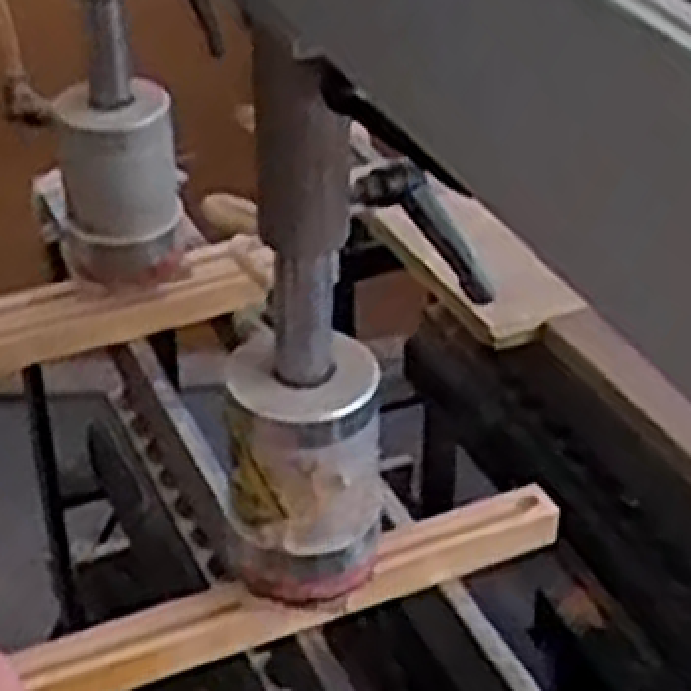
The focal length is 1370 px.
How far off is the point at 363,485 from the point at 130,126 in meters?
0.328

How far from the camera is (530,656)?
0.923m

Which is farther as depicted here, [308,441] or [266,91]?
[308,441]

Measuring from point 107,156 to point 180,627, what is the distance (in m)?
0.305

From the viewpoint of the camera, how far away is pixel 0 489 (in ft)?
7.734

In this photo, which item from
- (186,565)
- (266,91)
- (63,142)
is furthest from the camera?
(186,565)

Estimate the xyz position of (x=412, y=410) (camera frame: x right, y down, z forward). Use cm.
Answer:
(6.9, 6.7, 140.4)

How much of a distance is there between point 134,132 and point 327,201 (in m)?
0.316

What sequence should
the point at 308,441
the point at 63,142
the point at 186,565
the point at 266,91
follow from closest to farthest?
the point at 266,91 → the point at 308,441 → the point at 63,142 → the point at 186,565

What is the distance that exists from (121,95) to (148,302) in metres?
0.131

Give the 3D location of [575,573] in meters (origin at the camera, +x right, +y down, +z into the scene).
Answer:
(0.162, 0.161, 0.962)

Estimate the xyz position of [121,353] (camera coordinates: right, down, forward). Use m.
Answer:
(-0.154, 0.005, 0.940)

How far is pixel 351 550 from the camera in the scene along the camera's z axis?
640mm

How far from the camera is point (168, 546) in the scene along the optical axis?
3.241ft

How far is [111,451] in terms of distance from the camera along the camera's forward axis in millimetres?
1085

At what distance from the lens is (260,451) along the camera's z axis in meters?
0.604

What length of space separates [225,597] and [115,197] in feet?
0.965

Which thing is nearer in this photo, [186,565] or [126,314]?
[126,314]

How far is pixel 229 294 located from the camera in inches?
33.04

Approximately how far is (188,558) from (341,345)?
39.9 cm

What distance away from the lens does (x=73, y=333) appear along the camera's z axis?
2.883ft

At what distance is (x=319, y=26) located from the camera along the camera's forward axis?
1.431ft
